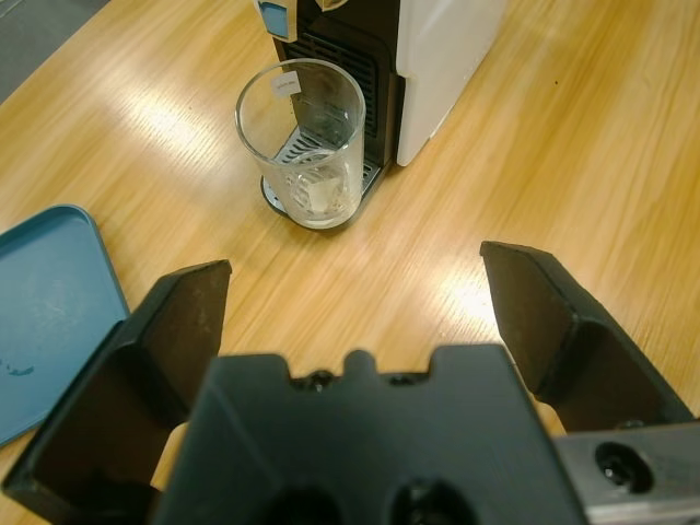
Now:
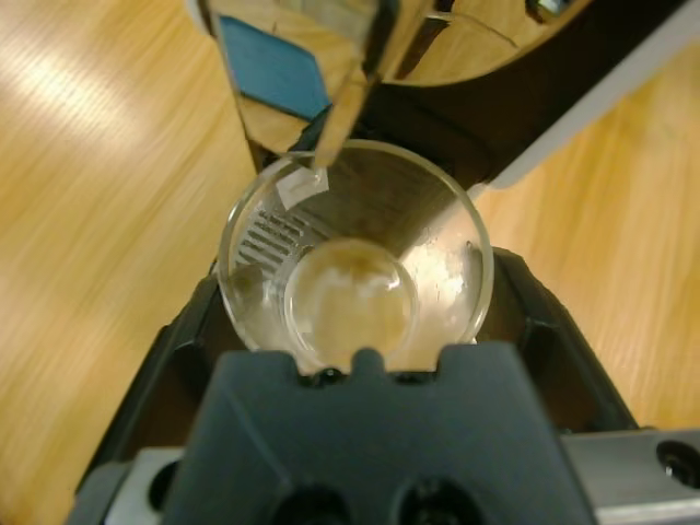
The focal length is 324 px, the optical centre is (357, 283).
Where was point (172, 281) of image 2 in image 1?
[243, 186]
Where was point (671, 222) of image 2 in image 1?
[643, 154]
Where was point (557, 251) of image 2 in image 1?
[524, 174]
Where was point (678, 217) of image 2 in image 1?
[652, 150]
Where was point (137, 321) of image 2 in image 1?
[221, 207]
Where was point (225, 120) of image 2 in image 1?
hidden
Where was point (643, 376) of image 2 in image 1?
[600, 273]
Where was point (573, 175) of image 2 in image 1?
[546, 119]
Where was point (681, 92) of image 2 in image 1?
[668, 53]
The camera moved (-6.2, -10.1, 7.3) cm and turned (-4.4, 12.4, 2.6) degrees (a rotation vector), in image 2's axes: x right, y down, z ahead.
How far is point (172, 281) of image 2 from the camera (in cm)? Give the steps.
In image 1: (243, 186)
Lens distortion: small
Corrected for the turn = (243, 186) rotated by (4.4, -12.4, -2.6) degrees = (146, 153)
Shift in y = 153 − 281 = -128 px
Pixels from centre = 153 − 283 = -130 px
Depth = (focal length × move down − pixels from centre × move ahead) / shift = (324 × (-10.1) − (-130) × 7.3) / (-128) = (-3272.4 − (-949)) / (-128) = -2323.4 / (-128) = 18.2 cm
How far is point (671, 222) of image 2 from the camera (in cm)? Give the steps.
In image 1: (643, 154)
Lens distortion: small
Corrected for the turn = (643, 154) rotated by (4.4, -12.4, -2.6) degrees = (538, 135)
Shift in x = 538 − 671 = -133 px
Pixels from centre = 538 − 357 = 181 px
Depth = (focal length × move right − pixels from centre × move ahead) / shift = (324 × (-6.2) − 181 × 7.3) / (-133) = (-2008.8 − 1321.3) / (-133) = -3330.1 / (-133) = 25.0 cm
